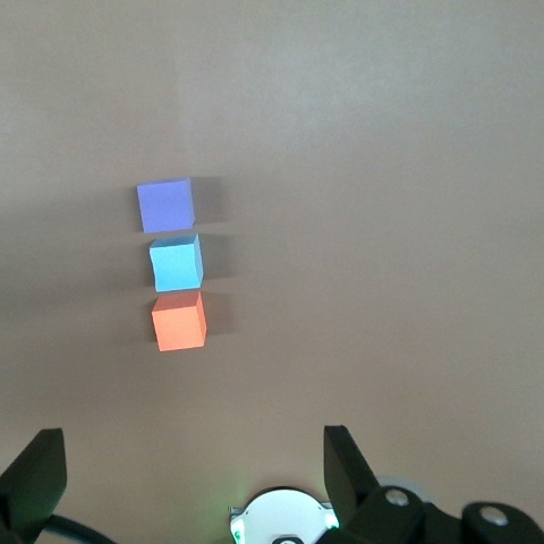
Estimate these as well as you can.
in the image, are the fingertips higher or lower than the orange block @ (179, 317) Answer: Lower.
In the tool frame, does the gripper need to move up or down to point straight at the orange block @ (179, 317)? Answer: Down.
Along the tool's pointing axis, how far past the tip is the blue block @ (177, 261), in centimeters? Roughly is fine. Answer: 42 cm.
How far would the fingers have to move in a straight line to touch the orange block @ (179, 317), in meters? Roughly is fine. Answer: 0.43 m.
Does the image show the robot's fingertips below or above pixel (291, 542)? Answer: Above.
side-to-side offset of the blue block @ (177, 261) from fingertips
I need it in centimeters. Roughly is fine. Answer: 5 cm to the left.
